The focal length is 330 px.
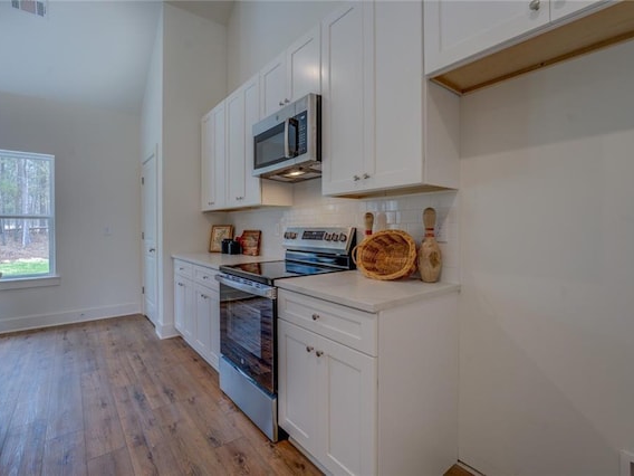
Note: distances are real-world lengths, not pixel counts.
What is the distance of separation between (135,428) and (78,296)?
2.82m

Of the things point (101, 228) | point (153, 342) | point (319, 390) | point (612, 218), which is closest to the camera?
point (612, 218)

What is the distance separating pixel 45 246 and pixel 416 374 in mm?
4429

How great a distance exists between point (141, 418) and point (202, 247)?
1958 millimetres

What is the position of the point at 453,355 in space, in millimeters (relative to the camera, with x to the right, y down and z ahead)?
(677, 583, 1640)

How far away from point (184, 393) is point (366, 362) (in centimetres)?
166

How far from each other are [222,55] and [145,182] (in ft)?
5.95

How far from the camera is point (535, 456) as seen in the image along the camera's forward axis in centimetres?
143

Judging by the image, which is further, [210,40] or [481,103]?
[210,40]

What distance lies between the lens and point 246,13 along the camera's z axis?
347cm

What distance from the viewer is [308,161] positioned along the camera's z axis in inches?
78.8

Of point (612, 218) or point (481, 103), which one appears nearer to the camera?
point (612, 218)

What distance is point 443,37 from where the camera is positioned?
4.46 ft

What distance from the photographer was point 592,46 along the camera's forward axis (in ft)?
4.06

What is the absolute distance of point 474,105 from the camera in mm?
1607

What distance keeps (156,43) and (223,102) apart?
4.26 ft

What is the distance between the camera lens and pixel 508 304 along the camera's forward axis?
1.51 m

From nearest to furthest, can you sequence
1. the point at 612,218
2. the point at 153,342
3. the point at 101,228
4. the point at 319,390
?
the point at 612,218 < the point at 319,390 < the point at 153,342 < the point at 101,228

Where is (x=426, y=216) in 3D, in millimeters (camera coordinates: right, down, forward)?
(556, -110, 1673)

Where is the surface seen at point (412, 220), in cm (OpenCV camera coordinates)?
(54, -10, 187)

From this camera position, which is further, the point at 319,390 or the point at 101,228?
the point at 101,228

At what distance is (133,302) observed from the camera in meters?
4.35

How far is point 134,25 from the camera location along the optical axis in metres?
3.49
